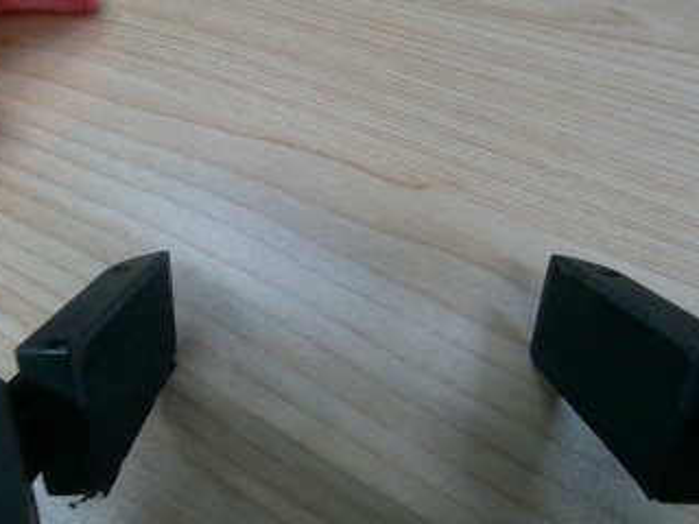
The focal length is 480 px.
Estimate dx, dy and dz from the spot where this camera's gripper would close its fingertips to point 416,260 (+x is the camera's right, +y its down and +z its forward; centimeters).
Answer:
(1.7, -0.7, 0.1)

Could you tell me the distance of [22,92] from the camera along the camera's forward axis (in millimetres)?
131

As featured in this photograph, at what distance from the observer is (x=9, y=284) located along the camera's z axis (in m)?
0.10

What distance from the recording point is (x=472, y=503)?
9.1 centimetres

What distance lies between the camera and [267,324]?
0.10 meters

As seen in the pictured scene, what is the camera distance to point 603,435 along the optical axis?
2.92 inches

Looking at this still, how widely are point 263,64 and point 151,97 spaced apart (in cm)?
3.5

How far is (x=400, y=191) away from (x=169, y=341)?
67 millimetres

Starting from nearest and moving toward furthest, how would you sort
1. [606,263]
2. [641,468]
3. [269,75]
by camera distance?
[641,468]
[606,263]
[269,75]

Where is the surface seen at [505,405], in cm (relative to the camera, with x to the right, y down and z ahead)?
(3.2, 2.9, 10.0)

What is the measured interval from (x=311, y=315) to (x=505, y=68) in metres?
0.10

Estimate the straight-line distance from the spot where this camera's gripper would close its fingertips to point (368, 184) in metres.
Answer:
0.03

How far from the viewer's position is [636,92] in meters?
0.15

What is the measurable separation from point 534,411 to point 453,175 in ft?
0.20

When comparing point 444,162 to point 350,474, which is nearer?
point 350,474

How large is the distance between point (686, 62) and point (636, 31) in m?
0.02

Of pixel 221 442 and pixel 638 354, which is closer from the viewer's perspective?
pixel 638 354

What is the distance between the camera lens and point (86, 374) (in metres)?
0.06

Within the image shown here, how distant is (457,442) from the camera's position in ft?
0.31

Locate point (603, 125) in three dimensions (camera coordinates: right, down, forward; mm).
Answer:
(71, -38, 139)

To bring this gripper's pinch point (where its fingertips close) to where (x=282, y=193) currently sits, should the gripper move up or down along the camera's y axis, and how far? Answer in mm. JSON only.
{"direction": "up", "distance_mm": 24}

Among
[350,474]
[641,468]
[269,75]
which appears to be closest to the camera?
[641,468]

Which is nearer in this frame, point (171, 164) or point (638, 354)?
point (638, 354)

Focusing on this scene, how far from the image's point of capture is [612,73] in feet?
0.49

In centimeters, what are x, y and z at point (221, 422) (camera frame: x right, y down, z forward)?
(-2.6, 3.2, 9.4)

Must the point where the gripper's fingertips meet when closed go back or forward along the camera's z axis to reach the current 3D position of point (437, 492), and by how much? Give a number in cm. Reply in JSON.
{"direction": "back", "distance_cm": 2.1}

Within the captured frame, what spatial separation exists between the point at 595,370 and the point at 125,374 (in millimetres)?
72
